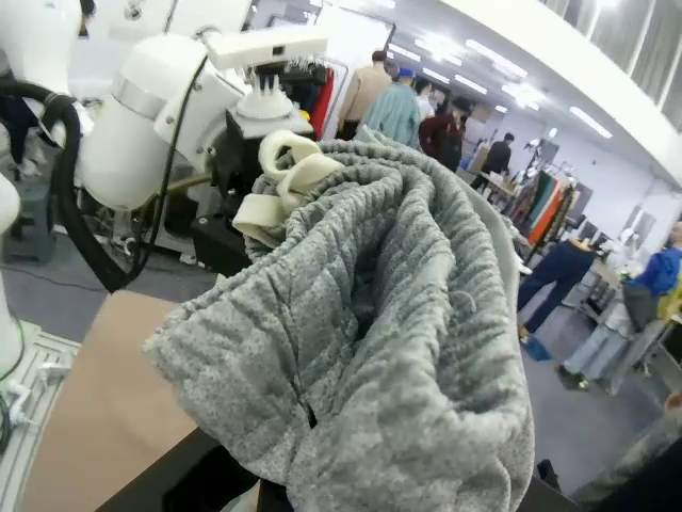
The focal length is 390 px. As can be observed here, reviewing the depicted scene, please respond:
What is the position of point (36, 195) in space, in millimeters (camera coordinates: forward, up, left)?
(1762, 409, 1817)

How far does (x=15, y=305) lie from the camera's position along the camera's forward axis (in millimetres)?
1523

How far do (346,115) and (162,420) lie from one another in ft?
12.646

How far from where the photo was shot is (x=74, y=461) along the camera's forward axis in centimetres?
42.8

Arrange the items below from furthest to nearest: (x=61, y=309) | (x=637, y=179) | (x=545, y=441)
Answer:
(x=637, y=179), (x=545, y=441), (x=61, y=309)

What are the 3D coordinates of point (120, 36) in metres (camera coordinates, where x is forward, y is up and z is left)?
(1.795, 1.393, 1.353)

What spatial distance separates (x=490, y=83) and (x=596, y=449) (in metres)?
5.083

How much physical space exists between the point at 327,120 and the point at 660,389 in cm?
505.0

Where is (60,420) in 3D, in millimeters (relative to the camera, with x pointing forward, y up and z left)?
(469, -253, 456)

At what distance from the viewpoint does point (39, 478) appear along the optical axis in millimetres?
372

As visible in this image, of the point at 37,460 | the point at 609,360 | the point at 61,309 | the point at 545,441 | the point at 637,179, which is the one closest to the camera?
the point at 37,460

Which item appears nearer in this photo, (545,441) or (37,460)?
(37,460)

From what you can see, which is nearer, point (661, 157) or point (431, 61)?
point (661, 157)

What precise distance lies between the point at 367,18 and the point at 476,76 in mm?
2248

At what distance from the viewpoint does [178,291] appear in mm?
2128

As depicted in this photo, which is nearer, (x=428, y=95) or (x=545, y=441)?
(x=545, y=441)

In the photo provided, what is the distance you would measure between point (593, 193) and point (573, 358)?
132.94 inches

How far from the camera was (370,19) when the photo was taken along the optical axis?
3.679 metres

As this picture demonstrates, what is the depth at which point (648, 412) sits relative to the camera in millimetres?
2803

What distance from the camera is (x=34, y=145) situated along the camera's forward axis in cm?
206.9

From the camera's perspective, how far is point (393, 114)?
345.7 centimetres

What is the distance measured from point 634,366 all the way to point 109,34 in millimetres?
5814

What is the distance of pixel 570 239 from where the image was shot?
2.833 meters
